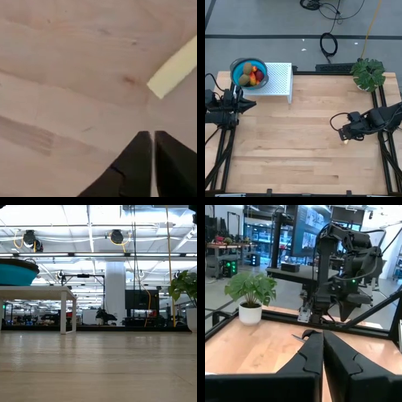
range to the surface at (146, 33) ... 23.1 cm
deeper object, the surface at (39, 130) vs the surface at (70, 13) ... the surface at (39, 130)
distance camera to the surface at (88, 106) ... 26.8 cm
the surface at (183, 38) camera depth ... 22.3 cm
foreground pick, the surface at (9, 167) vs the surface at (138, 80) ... the surface at (138, 80)
